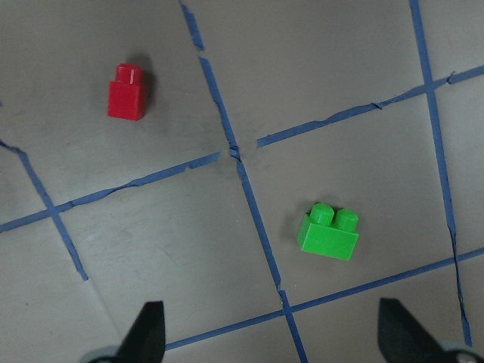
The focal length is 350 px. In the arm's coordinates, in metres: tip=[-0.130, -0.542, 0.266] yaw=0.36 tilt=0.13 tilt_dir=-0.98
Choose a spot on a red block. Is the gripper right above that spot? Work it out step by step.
Red block: pixel (126, 90)
Spot straight below the gripper: (246, 174)
Gap right in the picture ≈ -0.125 m
Gap up in the picture ≈ 0.102 m
Picture right, in the arm's axes = (cos(yaw), sin(yaw)) = (cos(0.36), sin(0.36)) = (0.936, 0.352)
Picture up, in the arm's axes = (-sin(yaw), cos(yaw)) = (-0.352, 0.936)
Move = gap right · picture right + gap up · picture up = -0.125 · (0.936, 0.352) + 0.102 · (-0.352, 0.936) = (-0.153, 0.051) m
New position = tip + move = (-0.130, -0.542) + (-0.153, 0.051) = (-0.283, -0.491) m
Length of the move = √((-0.153)² + 0.051²) = 0.161 m
Lined up (within 0.02 m)? 0.161 ≥ 0.02, so no
